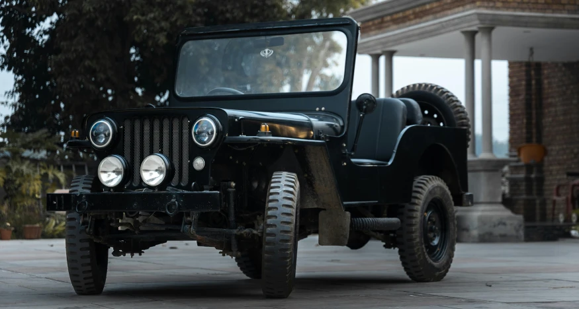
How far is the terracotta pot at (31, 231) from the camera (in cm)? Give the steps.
Edges: (22, 230), (42, 230)
True size ~ 34.3 cm
Size in pixels = 42 - 22 = 20 px
Focal length ~ 960 px
Distance from the camera = focal length * true size / size in pixels = 960 * 34.3 / 20 = 1646.4 cm
